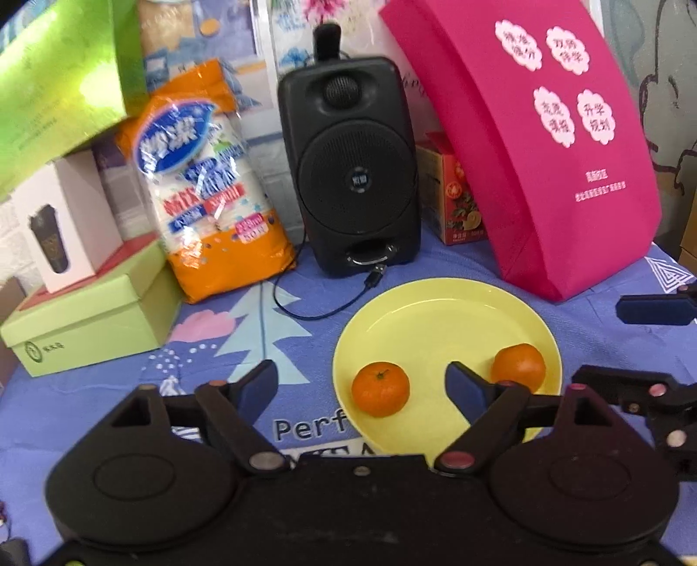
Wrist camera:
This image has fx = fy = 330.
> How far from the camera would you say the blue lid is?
The camera can't see the blue lid from here.
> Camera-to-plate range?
30.8 cm.
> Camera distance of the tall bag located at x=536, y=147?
25.6 cm.
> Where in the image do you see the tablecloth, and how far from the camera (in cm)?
x=244, y=348, 30.1 cm
